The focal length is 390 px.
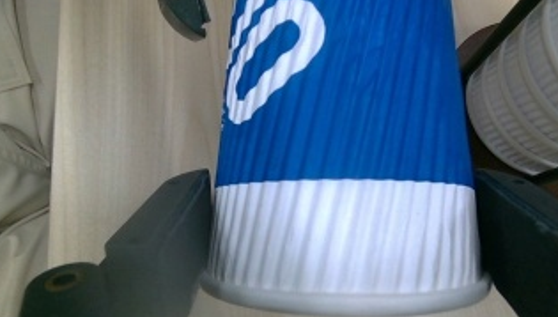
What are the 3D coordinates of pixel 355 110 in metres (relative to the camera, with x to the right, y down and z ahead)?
(0.014, -0.008, 0.068)

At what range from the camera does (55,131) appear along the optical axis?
0.203 meters

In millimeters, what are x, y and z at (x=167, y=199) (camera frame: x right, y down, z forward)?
(-23, 8, 81)

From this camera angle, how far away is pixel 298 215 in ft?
0.220

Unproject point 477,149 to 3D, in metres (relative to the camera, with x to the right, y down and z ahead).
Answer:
(0.101, -0.005, 0.189)

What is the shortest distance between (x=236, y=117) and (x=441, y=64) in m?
0.041

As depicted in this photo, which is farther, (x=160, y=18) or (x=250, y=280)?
(x=160, y=18)

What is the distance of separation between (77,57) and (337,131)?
194 millimetres

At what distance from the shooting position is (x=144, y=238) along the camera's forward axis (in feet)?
0.220

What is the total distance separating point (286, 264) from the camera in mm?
67

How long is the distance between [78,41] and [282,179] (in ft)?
0.640

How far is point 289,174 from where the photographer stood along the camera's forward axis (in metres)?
0.069

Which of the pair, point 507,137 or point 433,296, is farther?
point 507,137

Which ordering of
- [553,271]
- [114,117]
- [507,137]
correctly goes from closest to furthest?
[553,271]
[507,137]
[114,117]

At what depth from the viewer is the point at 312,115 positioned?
0.069 m

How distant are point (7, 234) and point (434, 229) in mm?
296

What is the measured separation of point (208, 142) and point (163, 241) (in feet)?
0.446

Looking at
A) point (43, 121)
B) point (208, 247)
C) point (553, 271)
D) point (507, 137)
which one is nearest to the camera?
point (553, 271)

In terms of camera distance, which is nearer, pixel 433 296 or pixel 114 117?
pixel 433 296

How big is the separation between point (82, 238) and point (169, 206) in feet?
0.441

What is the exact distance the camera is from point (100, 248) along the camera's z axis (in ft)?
0.610

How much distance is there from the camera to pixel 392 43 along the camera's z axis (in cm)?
6.9

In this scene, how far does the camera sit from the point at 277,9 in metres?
0.073
